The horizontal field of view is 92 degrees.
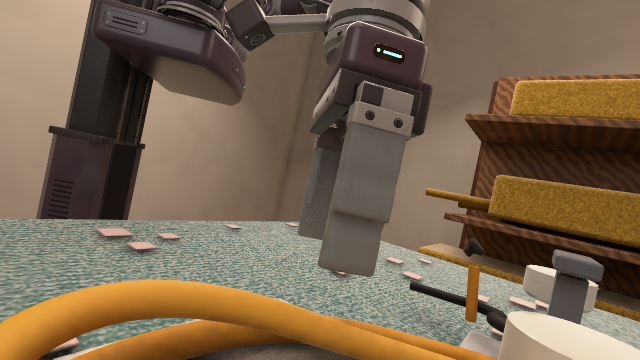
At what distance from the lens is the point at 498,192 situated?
1.270 meters

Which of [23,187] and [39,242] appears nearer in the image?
[39,242]

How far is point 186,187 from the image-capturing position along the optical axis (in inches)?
86.33

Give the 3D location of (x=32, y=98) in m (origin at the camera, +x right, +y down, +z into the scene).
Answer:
(-1.376, -0.390, 1.487)

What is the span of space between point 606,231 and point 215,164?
86.93 inches

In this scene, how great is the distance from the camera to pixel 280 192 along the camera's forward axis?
296.7cm

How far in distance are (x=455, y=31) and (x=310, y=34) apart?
1.320m

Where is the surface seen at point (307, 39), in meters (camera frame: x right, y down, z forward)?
(-0.117, -1.314, 2.905)

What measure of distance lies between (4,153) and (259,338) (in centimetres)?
193.2

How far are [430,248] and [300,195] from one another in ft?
5.147

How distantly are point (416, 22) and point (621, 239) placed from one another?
4.309 feet

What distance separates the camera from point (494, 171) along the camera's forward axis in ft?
5.182

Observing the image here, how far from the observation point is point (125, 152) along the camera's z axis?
79.8 centimetres

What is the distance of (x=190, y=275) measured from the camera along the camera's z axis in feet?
1.116

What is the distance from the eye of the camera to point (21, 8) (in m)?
1.407

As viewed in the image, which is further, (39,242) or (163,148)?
(163,148)

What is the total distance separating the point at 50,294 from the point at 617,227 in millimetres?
1467

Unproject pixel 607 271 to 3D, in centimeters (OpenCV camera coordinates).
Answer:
(119.9, 38.1, 129.5)

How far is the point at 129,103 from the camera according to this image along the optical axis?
777mm

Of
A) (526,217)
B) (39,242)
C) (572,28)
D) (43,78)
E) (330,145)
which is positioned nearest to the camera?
(330,145)

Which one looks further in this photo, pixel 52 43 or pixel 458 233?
pixel 458 233

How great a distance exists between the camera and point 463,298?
1.068 ft

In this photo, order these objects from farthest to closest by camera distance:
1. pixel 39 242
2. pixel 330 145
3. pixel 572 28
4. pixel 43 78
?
pixel 572 28, pixel 43 78, pixel 39 242, pixel 330 145
